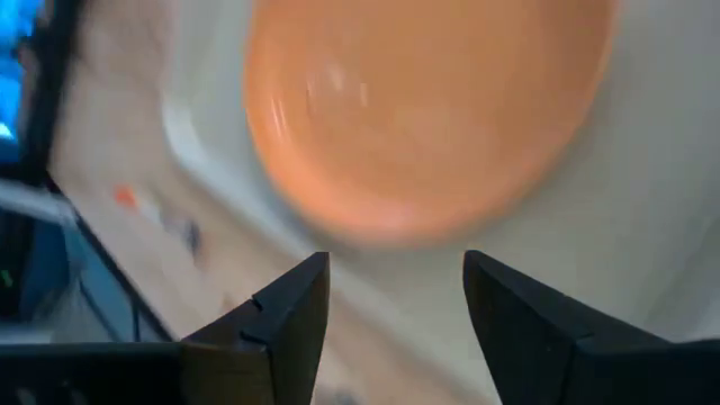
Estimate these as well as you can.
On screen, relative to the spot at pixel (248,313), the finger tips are higher.
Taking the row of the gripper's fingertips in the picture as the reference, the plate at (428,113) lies above it.
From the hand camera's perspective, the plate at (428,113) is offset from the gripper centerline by 27 mm up.
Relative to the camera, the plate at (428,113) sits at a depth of 245 mm.
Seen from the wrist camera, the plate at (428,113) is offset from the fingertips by 31 mm to the right.
